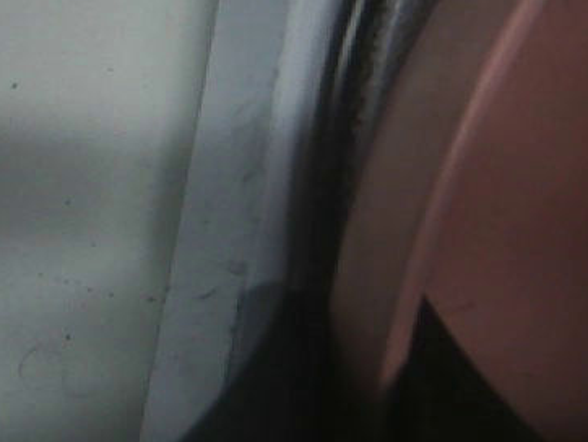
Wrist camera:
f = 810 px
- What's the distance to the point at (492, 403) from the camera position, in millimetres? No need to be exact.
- I'd estimate 86 millimetres.
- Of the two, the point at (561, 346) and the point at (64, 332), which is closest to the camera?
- Should be the point at (561, 346).
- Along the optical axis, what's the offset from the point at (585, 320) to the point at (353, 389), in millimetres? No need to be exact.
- About -51 millimetres.
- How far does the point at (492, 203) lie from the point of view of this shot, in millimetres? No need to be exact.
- Around 133 millimetres.
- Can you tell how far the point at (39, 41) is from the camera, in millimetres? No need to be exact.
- The depth is 158 millimetres.
